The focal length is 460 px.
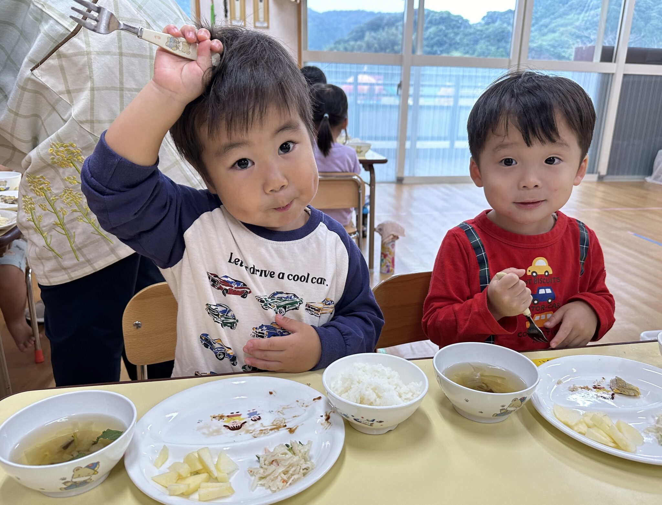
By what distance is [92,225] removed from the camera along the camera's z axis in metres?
1.14

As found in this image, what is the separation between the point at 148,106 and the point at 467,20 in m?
6.89

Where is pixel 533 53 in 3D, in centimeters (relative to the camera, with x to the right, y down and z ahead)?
(296, -292, 677)

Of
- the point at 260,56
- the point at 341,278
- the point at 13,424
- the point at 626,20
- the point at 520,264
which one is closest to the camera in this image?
the point at 13,424

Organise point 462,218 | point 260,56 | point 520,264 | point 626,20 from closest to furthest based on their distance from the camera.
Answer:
point 260,56 → point 520,264 → point 462,218 → point 626,20

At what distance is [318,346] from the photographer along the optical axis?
2.78ft

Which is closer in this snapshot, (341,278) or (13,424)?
(13,424)

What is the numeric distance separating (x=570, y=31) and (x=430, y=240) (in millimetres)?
4872

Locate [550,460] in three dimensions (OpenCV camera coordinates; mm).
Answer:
(295, 280, 622)

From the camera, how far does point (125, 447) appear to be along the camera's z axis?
572 millimetres

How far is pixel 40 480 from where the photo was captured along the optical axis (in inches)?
20.1

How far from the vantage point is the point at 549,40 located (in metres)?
6.79

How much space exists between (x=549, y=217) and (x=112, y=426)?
3.68 ft

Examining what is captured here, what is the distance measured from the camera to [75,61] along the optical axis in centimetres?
102

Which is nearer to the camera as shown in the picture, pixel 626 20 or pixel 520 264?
pixel 520 264

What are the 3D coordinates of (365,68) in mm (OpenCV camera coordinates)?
(479, -2579, 6488)

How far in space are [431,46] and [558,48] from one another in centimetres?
197

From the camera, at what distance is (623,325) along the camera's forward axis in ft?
8.87

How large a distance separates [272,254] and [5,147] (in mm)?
778

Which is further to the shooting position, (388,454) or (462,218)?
(462,218)

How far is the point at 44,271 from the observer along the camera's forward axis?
1162 mm

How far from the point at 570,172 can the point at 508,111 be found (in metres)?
0.20

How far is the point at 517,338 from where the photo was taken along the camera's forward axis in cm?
116
